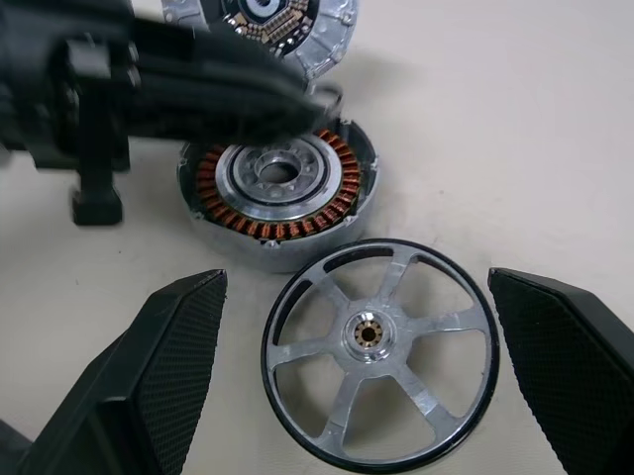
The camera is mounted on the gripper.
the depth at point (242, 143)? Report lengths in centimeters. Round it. 14 cm
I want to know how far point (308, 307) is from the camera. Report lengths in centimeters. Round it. 17 cm
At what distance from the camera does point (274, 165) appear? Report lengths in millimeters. 190 mm
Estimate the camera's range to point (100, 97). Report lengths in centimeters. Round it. 10 cm
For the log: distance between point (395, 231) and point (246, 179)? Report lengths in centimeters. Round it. 8 cm
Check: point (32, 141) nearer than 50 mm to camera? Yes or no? no
